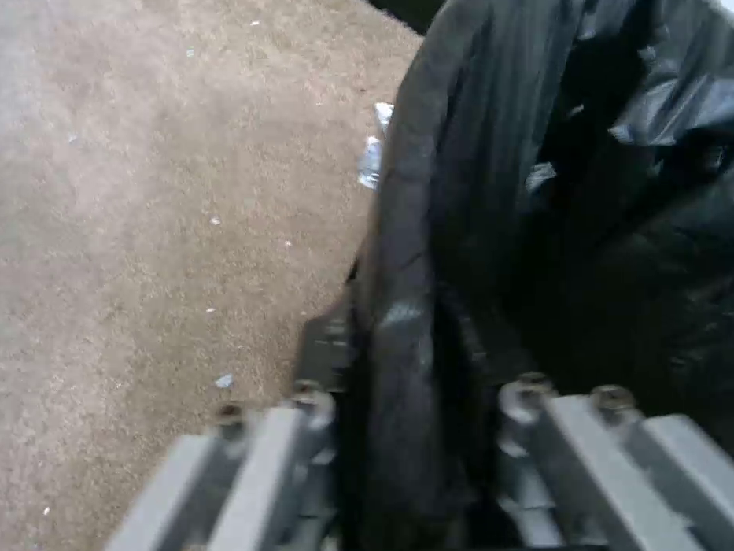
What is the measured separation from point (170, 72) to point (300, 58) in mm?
141

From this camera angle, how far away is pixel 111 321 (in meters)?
0.311

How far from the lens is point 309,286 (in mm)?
373

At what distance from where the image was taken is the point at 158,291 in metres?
0.328

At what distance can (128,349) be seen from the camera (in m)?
0.310

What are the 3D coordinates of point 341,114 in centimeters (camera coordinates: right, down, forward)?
(-2.9, -14.0, 44.5)

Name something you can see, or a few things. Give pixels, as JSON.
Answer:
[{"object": "bag", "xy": [401, 310]}]

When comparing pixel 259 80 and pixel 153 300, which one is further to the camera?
pixel 259 80

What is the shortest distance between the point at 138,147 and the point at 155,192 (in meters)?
0.038

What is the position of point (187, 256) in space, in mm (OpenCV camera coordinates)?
(-161, -13, 344)

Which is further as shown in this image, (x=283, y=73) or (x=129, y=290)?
(x=283, y=73)

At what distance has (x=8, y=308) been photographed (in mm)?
295

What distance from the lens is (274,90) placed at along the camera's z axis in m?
0.423

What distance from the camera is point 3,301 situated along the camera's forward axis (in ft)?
0.970

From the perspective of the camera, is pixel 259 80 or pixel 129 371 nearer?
pixel 129 371

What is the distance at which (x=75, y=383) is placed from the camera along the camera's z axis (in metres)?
0.294

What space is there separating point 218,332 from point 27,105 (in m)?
0.226

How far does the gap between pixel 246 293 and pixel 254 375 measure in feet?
0.190
